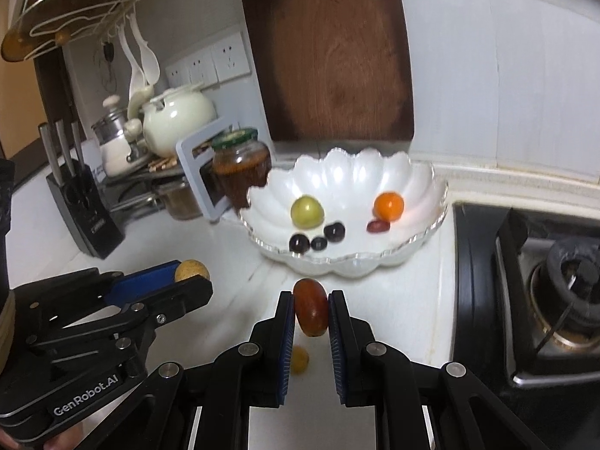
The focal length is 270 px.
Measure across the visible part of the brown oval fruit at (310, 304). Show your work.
Actual size: about 2.8 cm
Opposite edges: (307, 278), (315, 336)
Apparent size = sqrt((315 - 307)^2 + (336 - 278)^2) = 59 px
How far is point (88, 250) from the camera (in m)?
0.473
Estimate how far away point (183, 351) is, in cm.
25.7
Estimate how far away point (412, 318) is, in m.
0.245
